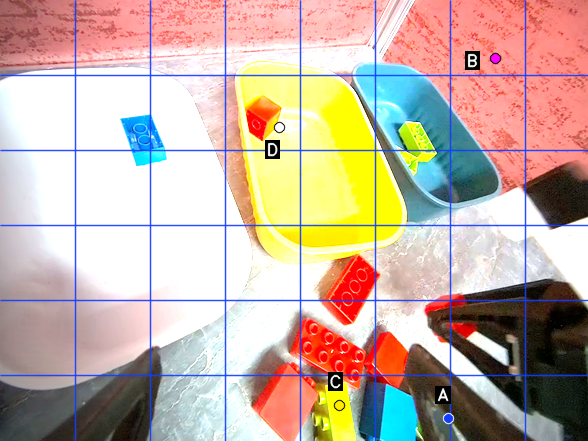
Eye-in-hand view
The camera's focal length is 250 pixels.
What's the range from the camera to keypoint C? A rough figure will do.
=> 20 centimetres
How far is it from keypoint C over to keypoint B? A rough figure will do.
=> 58 centimetres
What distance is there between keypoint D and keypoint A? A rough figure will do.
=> 34 centimetres
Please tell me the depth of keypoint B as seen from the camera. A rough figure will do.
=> 45 centimetres
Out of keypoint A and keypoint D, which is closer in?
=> Keypoint A
